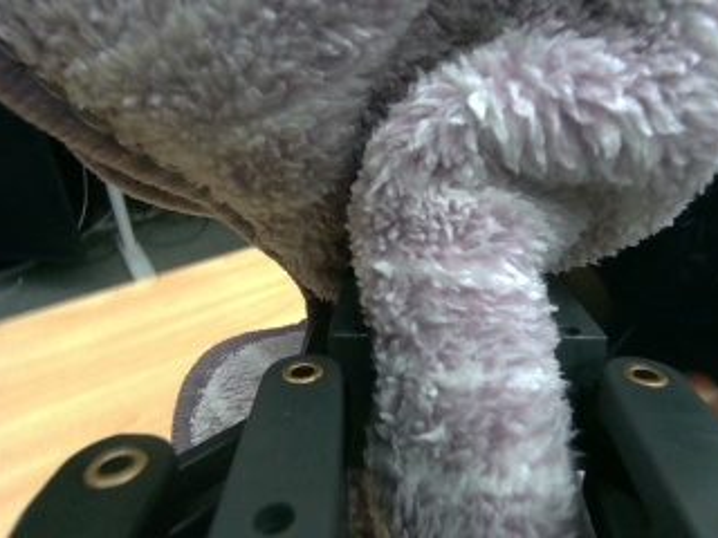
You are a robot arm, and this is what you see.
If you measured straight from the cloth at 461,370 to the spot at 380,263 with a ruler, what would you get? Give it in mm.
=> Roughly 19 millimetres.
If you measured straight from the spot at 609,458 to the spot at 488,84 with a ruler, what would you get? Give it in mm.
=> Roughly 55 millimetres.
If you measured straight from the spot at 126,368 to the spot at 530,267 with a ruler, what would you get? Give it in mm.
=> Roughly 369 millimetres.
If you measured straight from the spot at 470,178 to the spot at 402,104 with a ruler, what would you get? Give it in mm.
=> Roughly 15 millimetres.
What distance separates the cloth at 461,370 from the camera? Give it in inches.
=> Roughly 2.5 inches.
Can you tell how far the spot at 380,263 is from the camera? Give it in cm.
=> Roughly 7.0 centimetres.
